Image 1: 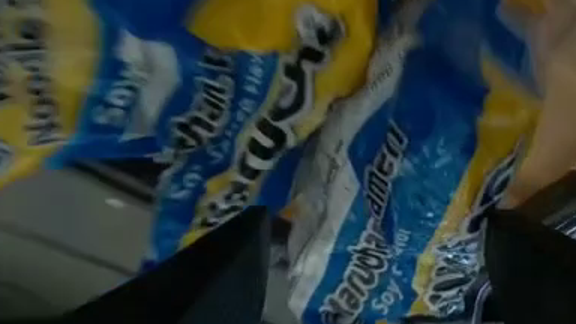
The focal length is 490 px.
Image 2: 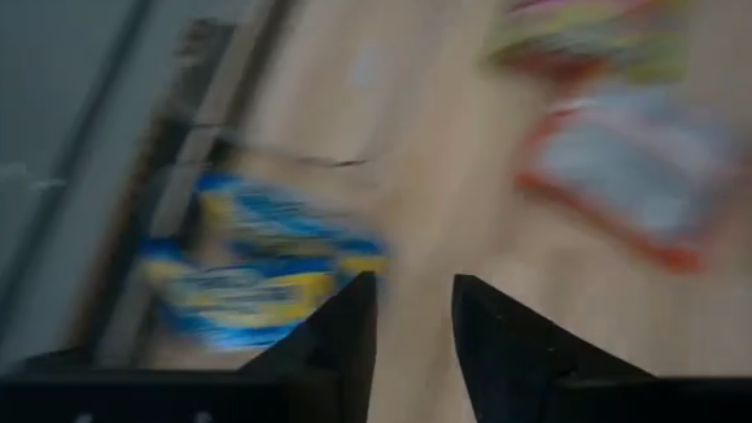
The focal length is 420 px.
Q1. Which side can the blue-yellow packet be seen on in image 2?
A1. left

